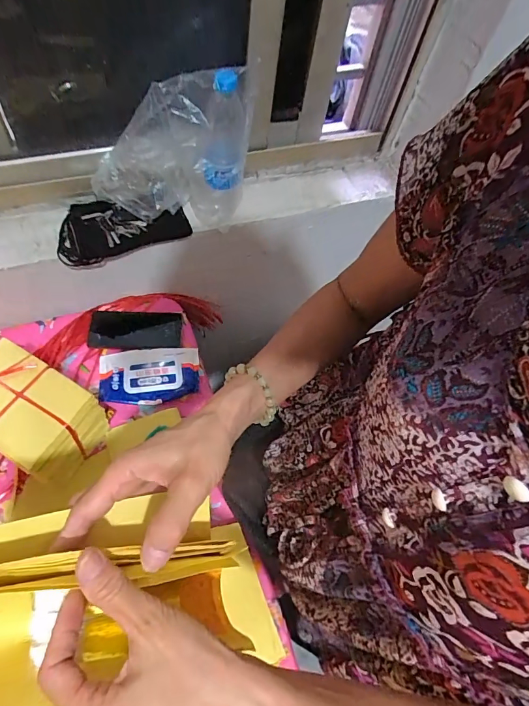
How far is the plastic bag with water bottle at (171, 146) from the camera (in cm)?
62.2
